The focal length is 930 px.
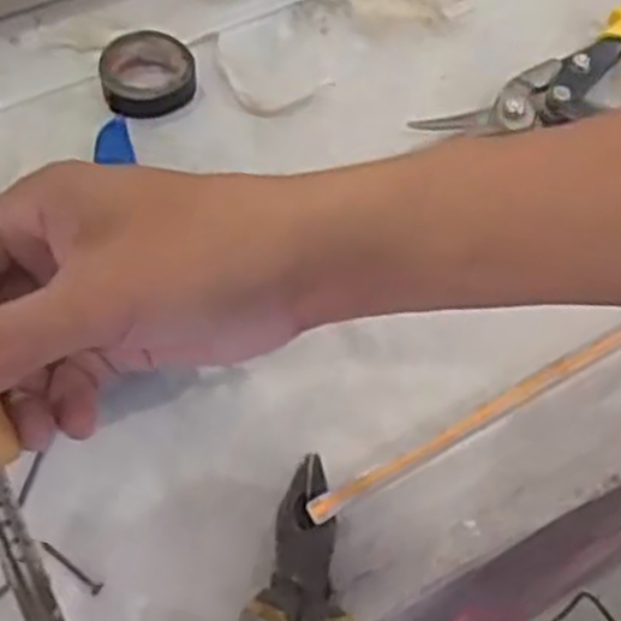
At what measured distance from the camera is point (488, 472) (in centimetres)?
44.1

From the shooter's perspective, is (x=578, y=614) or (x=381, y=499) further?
(x=578, y=614)

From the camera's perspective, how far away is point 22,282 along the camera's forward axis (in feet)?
1.001

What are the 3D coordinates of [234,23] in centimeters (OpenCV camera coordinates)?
(-4.6, -17.2, 56.9)

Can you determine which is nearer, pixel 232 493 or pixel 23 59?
pixel 232 493

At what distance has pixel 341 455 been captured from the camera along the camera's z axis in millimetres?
446

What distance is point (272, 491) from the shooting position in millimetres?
433

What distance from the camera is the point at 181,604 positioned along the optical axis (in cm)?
40.3

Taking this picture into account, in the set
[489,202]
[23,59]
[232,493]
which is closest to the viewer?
[489,202]

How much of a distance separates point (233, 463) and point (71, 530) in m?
0.080

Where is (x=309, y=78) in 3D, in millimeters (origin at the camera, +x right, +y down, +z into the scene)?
(-1, -135, 549)

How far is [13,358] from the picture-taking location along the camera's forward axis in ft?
0.850

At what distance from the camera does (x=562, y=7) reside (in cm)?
59.2

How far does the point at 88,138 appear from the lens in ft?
1.745

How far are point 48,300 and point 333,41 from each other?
35.3 cm

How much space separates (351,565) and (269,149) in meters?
0.236

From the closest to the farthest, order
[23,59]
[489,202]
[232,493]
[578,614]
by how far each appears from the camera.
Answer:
[489,202]
[232,493]
[23,59]
[578,614]

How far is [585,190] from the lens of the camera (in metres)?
0.299

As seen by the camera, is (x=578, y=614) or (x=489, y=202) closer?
(x=489, y=202)

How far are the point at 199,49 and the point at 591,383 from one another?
29.2cm

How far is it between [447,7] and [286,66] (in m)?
0.111

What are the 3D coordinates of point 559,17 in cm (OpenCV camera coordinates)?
(15.5, -18.2, 58.7)

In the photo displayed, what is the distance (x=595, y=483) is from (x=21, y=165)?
35.1 cm
